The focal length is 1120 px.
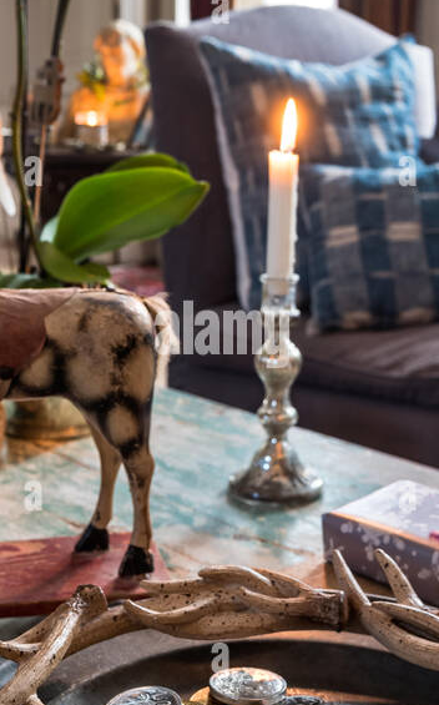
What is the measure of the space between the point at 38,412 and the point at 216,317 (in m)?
0.76

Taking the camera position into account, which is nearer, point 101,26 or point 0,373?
point 0,373

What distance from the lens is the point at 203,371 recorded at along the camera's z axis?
6.60ft

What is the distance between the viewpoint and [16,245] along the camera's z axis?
1.40 m

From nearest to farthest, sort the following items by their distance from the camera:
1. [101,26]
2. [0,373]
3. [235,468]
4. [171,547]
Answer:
1. [0,373]
2. [171,547]
3. [235,468]
4. [101,26]

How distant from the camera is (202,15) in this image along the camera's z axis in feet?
14.9

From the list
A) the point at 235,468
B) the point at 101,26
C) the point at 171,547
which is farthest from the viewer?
the point at 101,26

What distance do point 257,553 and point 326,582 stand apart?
0.42ft

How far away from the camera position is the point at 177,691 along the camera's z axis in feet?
2.01

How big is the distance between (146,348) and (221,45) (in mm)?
1275

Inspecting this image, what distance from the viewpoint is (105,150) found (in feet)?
13.5

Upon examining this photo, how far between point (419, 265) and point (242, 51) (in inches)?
18.8

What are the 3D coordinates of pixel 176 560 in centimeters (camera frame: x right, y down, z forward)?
(-3, 16, 87)

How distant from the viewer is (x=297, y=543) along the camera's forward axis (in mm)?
922

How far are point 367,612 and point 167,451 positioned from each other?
589 millimetres

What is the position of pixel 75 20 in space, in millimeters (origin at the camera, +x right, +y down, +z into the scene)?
(-674, -1547, 5300)

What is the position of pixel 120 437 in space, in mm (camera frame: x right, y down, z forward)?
(-69, 59, 773)

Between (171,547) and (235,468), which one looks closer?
(171,547)

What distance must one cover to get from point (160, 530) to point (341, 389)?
87 centimetres

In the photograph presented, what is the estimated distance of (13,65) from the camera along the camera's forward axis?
579 cm

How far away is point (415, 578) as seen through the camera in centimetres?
79

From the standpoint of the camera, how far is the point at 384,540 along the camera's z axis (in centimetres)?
82

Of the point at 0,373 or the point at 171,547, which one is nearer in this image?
the point at 0,373
